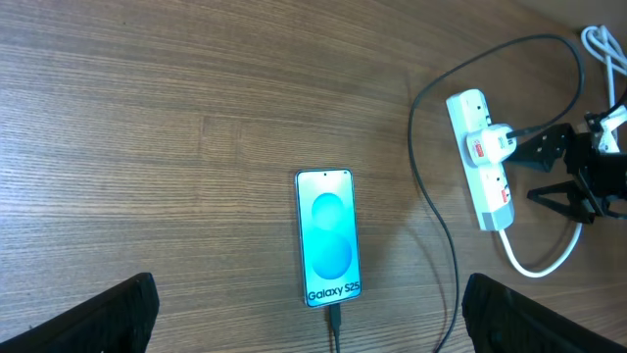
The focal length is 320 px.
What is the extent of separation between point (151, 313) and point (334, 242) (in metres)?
0.273

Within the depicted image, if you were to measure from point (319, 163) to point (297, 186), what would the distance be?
0.135 ft

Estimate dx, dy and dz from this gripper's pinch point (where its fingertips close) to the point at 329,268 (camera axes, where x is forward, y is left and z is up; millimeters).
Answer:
(253, -17, -67)

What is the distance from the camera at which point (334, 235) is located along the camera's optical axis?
354 mm

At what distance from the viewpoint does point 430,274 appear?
1.388ft

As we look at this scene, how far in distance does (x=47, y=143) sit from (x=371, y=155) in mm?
320

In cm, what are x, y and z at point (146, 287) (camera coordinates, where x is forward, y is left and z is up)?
(8.9, 4.8, -3.1)

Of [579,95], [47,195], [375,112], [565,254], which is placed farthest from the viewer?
[579,95]

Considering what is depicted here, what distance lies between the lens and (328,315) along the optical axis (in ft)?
1.151

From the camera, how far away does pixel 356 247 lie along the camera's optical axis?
14.32 inches

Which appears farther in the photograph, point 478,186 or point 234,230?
point 478,186

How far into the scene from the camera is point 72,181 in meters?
0.259

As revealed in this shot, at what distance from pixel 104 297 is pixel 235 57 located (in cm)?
30.0

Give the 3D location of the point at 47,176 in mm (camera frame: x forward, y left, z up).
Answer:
(252, 215, 0)

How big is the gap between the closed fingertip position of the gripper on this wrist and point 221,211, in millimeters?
234

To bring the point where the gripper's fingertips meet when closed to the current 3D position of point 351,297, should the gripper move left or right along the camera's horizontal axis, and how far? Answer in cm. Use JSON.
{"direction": "right", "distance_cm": 4.1}

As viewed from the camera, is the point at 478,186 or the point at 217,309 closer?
the point at 217,309

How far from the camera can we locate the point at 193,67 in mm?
310

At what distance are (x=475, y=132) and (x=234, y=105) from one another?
0.319 m

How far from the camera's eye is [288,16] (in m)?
0.362

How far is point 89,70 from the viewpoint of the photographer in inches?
10.69

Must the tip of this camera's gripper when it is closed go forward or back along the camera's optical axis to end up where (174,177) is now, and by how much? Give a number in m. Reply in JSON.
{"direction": "forward", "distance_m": 0.199}

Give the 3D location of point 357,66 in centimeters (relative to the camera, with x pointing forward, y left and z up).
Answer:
(39.8, -5.2, 13.8)

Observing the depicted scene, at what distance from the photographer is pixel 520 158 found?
1.419 feet

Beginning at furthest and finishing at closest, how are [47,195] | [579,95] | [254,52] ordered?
[579,95] > [254,52] > [47,195]

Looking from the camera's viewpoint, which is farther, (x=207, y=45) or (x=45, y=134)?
(x=207, y=45)

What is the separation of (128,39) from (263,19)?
13.7 cm
